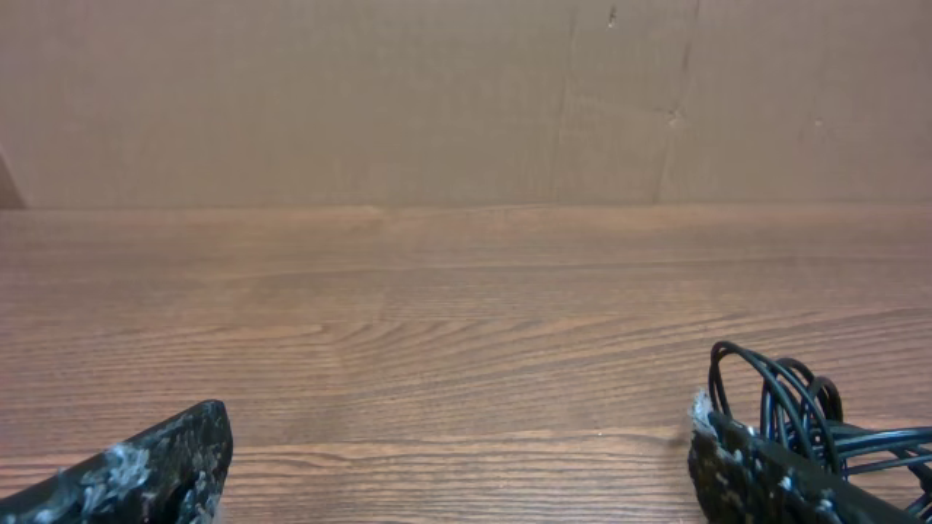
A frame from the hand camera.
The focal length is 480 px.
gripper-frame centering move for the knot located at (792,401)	Right: 6.3 inches and down: 3.5 inches.
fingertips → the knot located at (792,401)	8.3 inches.
